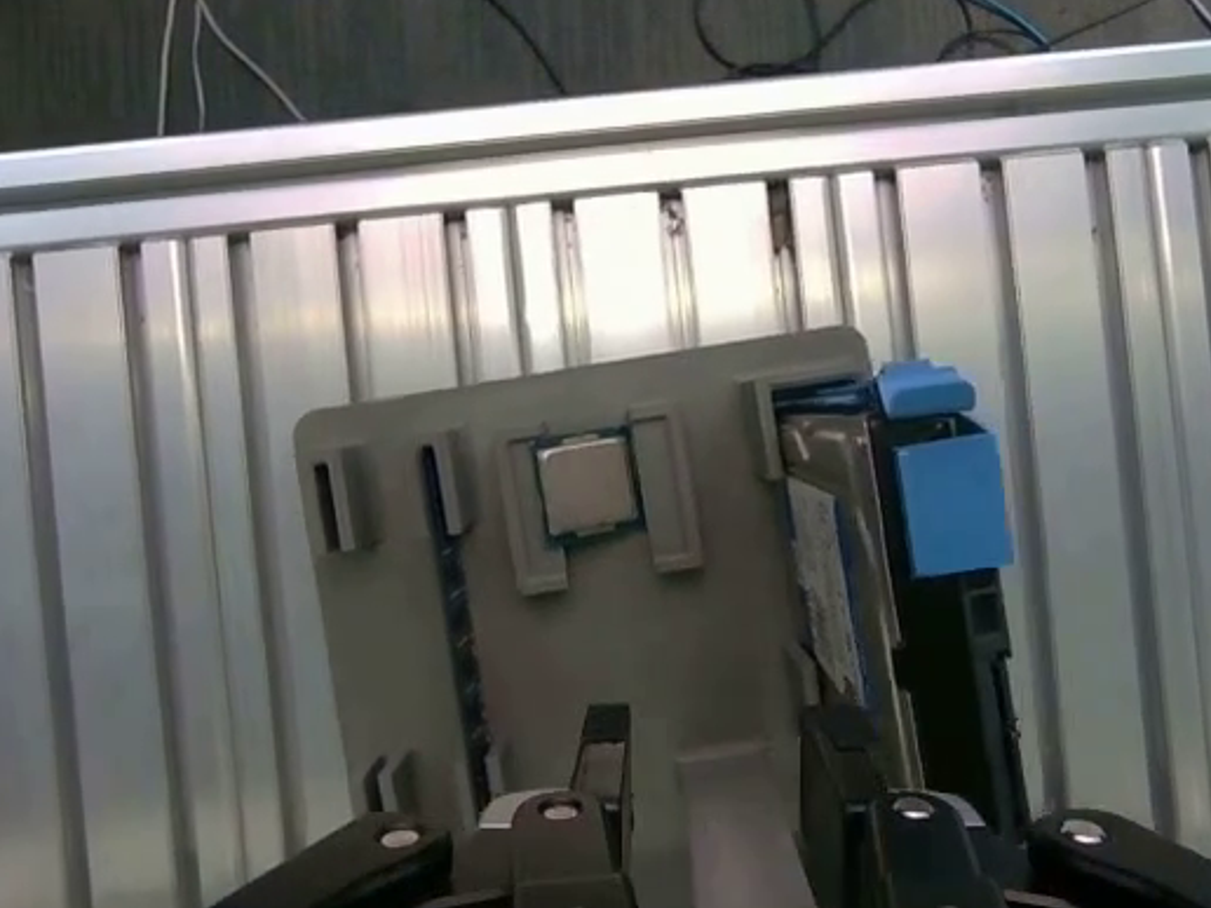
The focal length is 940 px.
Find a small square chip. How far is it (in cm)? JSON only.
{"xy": [583, 489], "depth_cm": 32.3}
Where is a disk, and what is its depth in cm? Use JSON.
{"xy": [839, 545], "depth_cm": 22.7}
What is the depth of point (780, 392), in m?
0.304
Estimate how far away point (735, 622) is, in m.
0.330
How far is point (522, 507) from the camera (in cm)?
32.4
